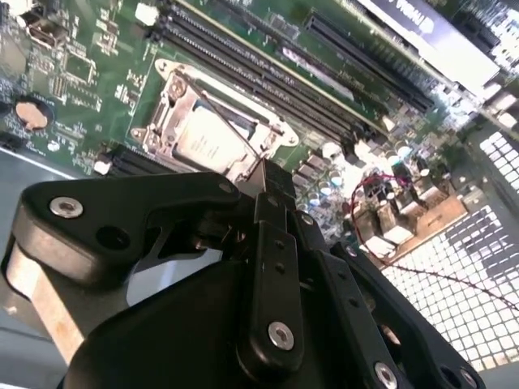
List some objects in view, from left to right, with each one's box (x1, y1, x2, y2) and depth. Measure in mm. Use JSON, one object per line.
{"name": "black RAM slot", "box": [97, 145, 177, 177], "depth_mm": 238}
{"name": "black RAM slot", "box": [164, 29, 352, 142], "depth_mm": 182}
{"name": "black RAM slot", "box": [174, 18, 350, 132], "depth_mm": 181}
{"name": "black RAM slot", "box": [306, 13, 434, 113], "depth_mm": 166}
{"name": "cylindrical capacitor", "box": [307, 191, 320, 207], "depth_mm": 248}
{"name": "cylindrical capacitor", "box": [319, 182, 332, 196], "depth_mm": 238}
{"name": "cylindrical capacitor", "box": [329, 170, 343, 186], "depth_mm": 231}
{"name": "cylindrical capacitor", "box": [376, 187, 388, 206], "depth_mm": 239}
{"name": "cylindrical capacitor", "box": [383, 182, 396, 201], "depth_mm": 233}
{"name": "perforated metal panel", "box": [384, 206, 519, 370], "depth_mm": 194}
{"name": "cylindrical capacitor", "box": [414, 156, 430, 177], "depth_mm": 220}
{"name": "perforated metal panel", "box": [479, 132, 519, 193], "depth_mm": 182}

